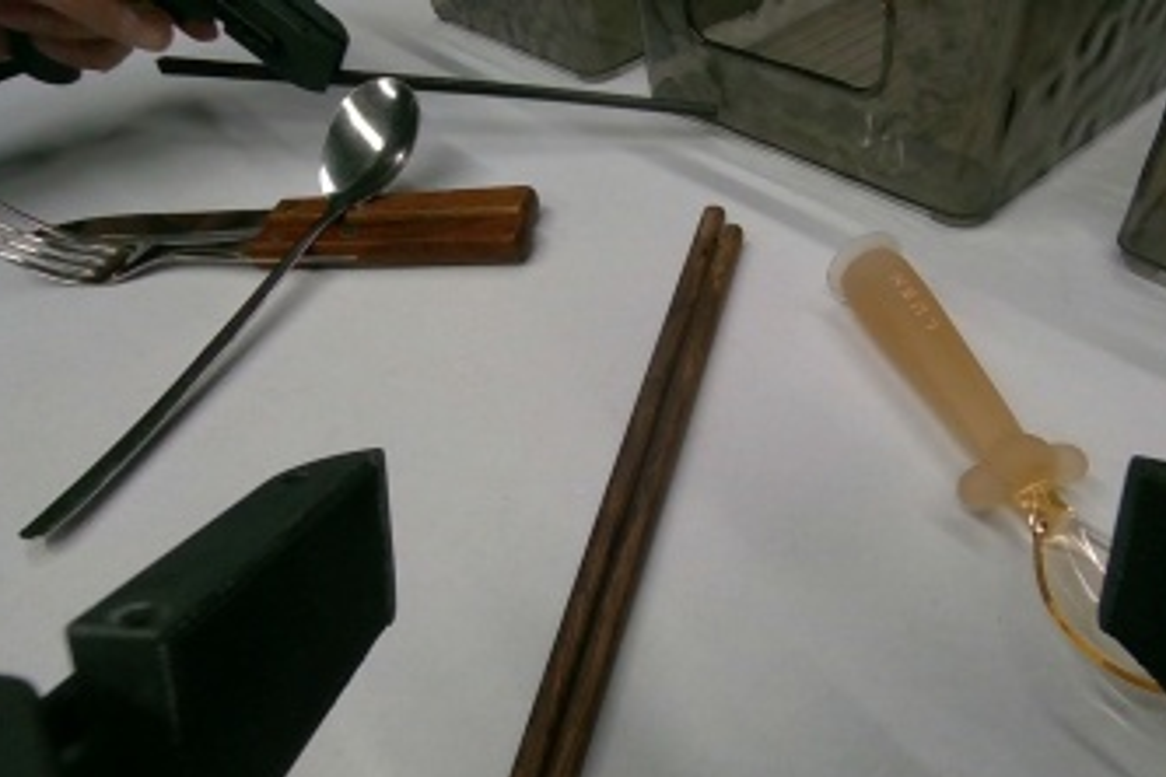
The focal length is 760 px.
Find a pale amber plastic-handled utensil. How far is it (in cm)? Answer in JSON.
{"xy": [1020, 470], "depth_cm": 15.2}
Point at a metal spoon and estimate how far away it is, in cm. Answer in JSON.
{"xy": [372, 131], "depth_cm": 26.3}
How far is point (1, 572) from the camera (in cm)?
18.3
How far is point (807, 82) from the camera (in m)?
0.233
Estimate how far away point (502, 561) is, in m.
0.164
